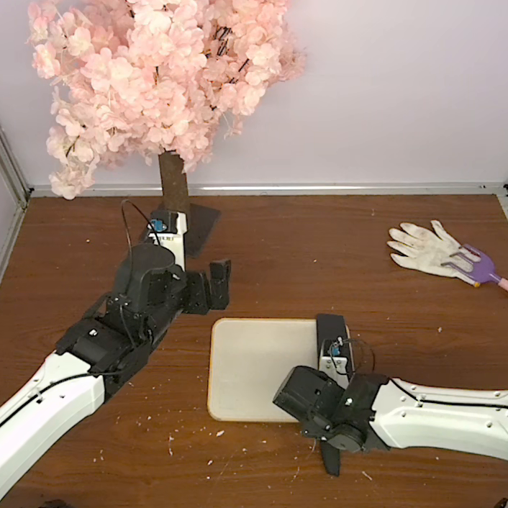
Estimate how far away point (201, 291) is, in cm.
70.1
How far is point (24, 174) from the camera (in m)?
1.241
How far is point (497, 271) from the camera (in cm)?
106.4
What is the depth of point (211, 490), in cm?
82.3
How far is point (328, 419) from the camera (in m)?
0.658
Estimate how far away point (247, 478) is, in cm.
83.0
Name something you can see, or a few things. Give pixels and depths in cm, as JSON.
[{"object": "purple pink toy rake", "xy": [483, 273], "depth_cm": 106.5}, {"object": "white work glove", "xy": [414, 246], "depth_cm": 112.3}, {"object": "pink cherry blossom tree", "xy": [131, 77], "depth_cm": 63.3}]
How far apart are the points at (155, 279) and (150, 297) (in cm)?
2.4
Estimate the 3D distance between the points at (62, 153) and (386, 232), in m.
0.697
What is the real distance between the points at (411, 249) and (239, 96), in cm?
53.6
